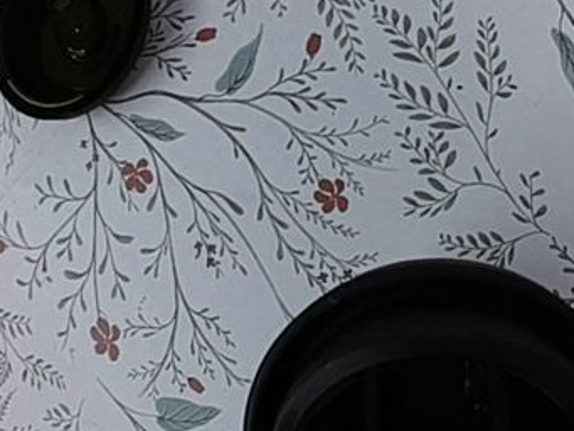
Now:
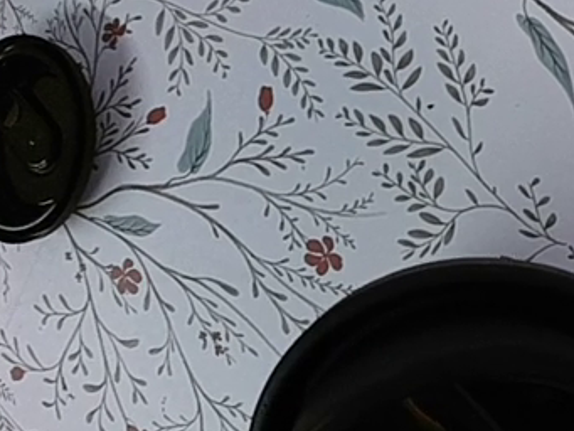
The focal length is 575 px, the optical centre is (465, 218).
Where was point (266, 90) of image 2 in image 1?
[316, 37]
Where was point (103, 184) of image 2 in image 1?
[138, 84]
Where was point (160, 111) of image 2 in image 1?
[211, 32]
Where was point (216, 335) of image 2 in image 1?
[211, 248]
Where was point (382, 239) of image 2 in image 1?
[389, 193]
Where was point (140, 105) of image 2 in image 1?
[193, 21]
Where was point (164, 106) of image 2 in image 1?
[215, 28]
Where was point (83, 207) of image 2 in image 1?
[112, 102]
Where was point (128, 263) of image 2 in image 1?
[143, 163]
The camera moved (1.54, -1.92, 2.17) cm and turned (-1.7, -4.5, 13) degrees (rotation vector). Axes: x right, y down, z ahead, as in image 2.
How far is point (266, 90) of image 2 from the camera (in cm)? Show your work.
Match in image 1: (316, 37)
Lens distortion: too large to triangulate
Depth ~ 20.6 cm
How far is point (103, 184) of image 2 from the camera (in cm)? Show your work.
Match in image 1: (138, 84)
Lens distortion: too large to triangulate
Depth ~ 21.1 cm
